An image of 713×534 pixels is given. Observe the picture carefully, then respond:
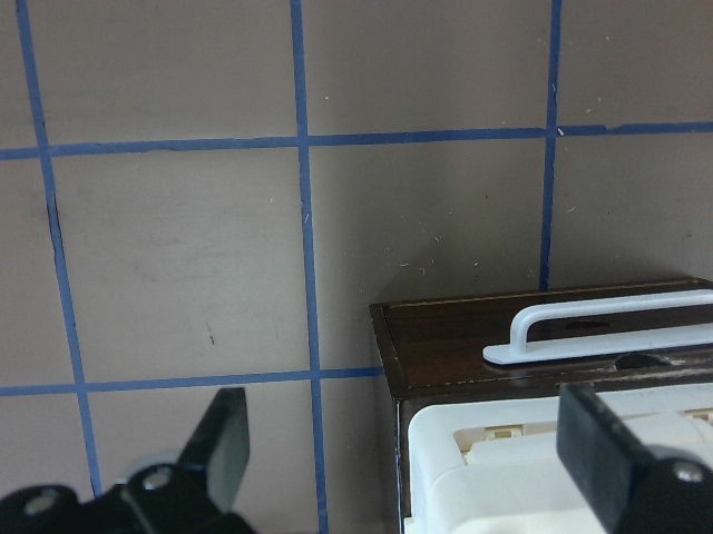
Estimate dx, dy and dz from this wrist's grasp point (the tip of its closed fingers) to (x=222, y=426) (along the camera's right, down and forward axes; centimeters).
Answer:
(-4.5, -0.1, -3.8)

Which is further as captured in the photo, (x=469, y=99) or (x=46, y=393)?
(x=46, y=393)

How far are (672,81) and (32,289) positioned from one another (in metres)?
0.653

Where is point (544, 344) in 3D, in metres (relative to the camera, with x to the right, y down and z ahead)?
(0.130, 0.057, 0.379)

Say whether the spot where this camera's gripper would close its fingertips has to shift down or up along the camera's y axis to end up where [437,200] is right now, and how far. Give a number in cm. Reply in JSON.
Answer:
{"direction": "up", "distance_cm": 10.2}

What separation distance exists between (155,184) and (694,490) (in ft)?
1.611

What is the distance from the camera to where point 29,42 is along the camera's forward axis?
1.513 feet

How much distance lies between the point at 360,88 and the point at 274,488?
427mm

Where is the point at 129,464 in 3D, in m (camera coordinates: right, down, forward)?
(-0.250, 0.211, 0.550)

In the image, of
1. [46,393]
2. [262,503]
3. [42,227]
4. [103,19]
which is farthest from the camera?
[262,503]

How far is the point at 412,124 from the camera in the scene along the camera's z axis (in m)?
0.495

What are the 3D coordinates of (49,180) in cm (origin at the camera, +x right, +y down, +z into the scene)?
(-29.6, -8.0, 48.6)

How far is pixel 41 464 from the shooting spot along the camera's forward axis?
544 millimetres

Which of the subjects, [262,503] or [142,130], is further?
[262,503]

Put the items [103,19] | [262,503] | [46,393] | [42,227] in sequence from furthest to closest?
[262,503], [46,393], [42,227], [103,19]

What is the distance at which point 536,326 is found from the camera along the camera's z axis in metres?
0.418

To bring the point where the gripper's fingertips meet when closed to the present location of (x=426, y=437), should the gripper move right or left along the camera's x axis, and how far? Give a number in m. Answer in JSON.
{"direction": "right", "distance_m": 0.023}

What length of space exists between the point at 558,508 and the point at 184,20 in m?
0.473

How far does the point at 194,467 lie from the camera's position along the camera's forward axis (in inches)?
4.24

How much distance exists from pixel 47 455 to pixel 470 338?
458mm

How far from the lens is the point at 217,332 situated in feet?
1.725

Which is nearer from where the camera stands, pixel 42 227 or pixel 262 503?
pixel 42 227

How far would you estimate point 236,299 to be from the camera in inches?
20.49

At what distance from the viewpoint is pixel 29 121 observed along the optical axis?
0.474 meters

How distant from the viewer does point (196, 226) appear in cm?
50.3

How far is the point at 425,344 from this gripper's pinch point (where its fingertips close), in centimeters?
25.4
